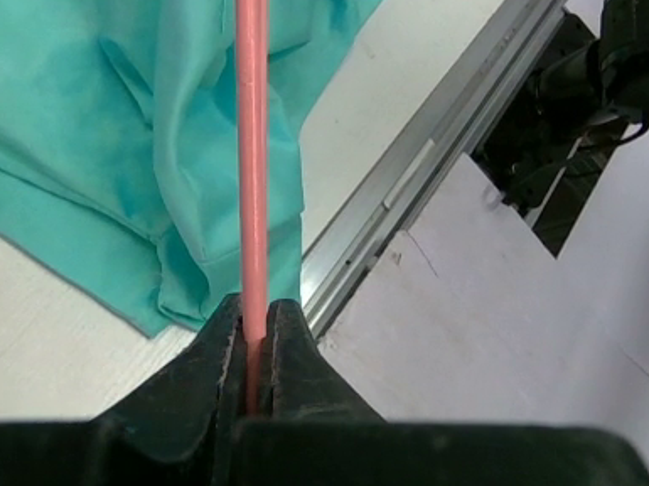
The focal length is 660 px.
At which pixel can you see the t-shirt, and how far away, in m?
(81, 113), 0.374 m

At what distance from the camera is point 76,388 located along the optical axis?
0.347m

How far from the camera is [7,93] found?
352 millimetres

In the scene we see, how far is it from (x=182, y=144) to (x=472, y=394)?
27.7 cm

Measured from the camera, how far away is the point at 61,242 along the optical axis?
356 mm

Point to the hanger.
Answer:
[252,80]

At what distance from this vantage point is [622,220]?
60.2 cm

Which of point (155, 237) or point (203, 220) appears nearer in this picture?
point (203, 220)

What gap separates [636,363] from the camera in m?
0.574

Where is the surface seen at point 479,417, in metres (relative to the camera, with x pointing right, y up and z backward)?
(0.110, -0.124, -0.476)

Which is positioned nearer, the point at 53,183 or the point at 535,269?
the point at 53,183

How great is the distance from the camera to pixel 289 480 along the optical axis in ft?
0.108

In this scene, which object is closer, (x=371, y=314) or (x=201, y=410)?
(x=201, y=410)

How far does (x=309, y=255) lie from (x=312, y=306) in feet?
0.109

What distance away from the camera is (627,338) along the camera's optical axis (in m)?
0.576

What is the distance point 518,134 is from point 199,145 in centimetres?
30.3

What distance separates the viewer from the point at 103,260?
365mm

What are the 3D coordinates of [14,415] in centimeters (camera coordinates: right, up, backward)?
(-15.9, -8.9, -33.0)

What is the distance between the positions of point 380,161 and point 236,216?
0.156 metres
